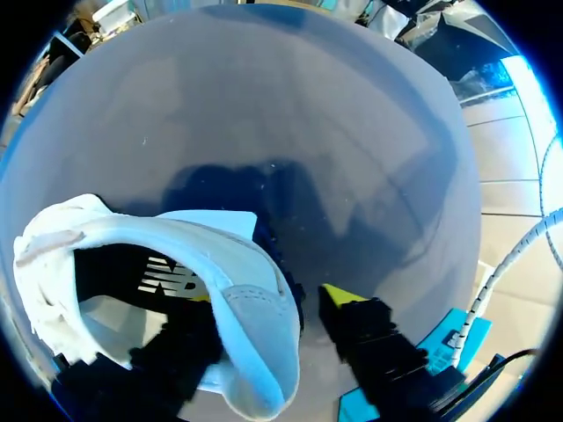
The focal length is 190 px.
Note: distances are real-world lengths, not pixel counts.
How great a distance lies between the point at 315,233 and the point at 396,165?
0.14m

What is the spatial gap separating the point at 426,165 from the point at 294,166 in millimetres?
215

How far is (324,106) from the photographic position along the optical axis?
0.16 metres

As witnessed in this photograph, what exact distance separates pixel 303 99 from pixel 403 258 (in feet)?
0.72

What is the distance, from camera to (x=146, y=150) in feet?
0.40

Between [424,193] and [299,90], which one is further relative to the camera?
[424,193]

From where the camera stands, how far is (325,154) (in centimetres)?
16.2

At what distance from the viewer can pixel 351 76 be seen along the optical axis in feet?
0.56

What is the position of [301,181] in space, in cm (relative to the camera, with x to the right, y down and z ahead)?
(1.8, -2.9, 15.7)

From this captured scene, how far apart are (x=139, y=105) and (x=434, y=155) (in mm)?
399

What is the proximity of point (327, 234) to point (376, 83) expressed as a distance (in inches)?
8.62

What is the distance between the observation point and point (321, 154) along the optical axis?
0.528ft

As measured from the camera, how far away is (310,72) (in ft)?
0.51

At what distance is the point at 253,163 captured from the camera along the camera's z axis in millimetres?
146

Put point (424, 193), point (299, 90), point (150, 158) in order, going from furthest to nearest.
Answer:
point (424, 193), point (299, 90), point (150, 158)

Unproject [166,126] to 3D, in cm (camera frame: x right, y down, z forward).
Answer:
(-9.7, -7.6, 12.5)

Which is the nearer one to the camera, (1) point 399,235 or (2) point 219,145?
(2) point 219,145

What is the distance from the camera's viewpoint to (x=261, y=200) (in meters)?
0.15

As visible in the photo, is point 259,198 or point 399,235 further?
point 399,235

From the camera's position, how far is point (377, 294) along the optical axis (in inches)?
7.30

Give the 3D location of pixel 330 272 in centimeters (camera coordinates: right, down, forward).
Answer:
(4.8, 5.4, 16.6)

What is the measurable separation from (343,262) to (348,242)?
20 millimetres

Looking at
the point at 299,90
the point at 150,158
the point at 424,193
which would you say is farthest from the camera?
the point at 424,193
